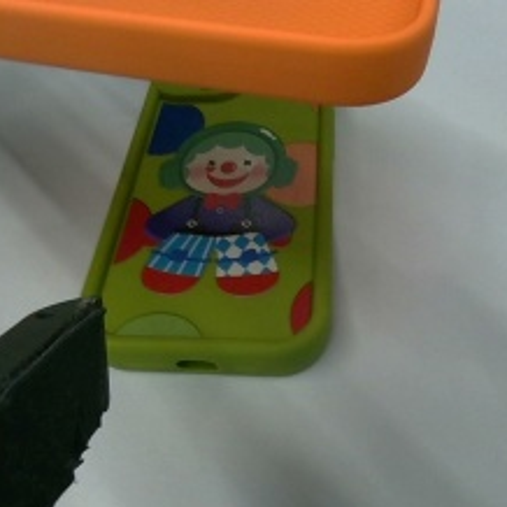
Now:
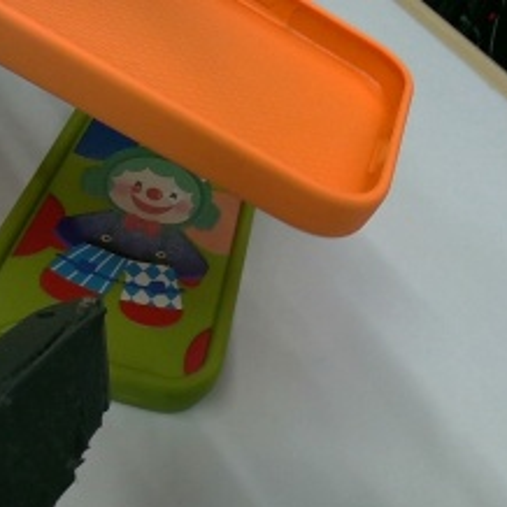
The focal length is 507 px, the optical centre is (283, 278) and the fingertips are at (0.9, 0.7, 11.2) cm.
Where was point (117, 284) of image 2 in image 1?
[210, 264]
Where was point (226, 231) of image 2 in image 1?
[308, 181]
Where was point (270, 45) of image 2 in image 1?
out of view
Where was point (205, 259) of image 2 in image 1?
[292, 215]
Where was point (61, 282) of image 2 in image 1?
[159, 276]
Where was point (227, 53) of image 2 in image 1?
out of view
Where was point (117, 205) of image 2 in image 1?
[196, 190]
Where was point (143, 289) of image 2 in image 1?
[235, 261]
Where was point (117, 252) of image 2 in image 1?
[204, 233]
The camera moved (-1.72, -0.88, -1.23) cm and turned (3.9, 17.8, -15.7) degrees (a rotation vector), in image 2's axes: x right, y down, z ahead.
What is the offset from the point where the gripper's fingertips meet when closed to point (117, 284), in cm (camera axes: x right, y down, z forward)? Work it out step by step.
In image 1: (210, 264)
Lens distortion: small
Without the rotation = (210, 264) rotated by (-3.9, -17.8, 15.7) degrees = (41, 255)
Shift in x = 41 − 117 = -76 px
Pixels from centre = 41 − 283 = -242 px
Depth = (focal length × move right − pixels from centre × move ahead) ÷ shift = (507 × (-1.72) − (-242) × (-1.23)) ÷ (-76) = (-872.04 − 297.66) ÷ (-76) = -1169.7 ÷ (-76) = 15.4 cm
Right of the camera = (x − centre x) × depth ÷ focal length = (117 − 283) × 15.4 ÷ 507 = -5.0 cm
Down from the camera = (y − centre y) × depth ÷ focal length = (284 − 278) × 15.4 ÷ 507 = 0.2 cm
Offset = (right, down, depth) − fingertips = (-5.0, 0.2, 15.4) − (0.9, 0.7, 11.2) = (-5.9, -0.5, 4.2) cm
Between the fingers? no
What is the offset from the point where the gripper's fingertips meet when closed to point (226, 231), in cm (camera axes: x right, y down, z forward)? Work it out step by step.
In image 1: (308, 181)
Lens distortion: small
Without the rotation = (308, 181) rotated by (-3.9, -17.8, 15.7) degrees = (171, 203)
Shift in x = 171 − 226 = -55 px
Pixels from centre = 171 − 283 = -112 px
Depth = (focal length × move right − pixels from centre × move ahead) ÷ shift = (507 × (-1.72) − (-112) × (-1.23)) ÷ (-55) = (-872.04 − 137.76) ÷ (-55) = -1009.8 ÷ (-55) = 18.4 cm
Right of the camera = (x − centre x) × depth ÷ focal length = (226 − 283) × 18.4 ÷ 507 = -2.1 cm
Down from the camera = (y − centre y) × depth ÷ focal length = (231 − 278) × 18.4 ÷ 507 = -1.7 cm
Offset = (right, down, depth) − fingertips = (-2.1, -1.7, 18.4) − (0.9, 0.7, 11.2) = (-3.0, -2.4, 7.2) cm
Between the fingers? no
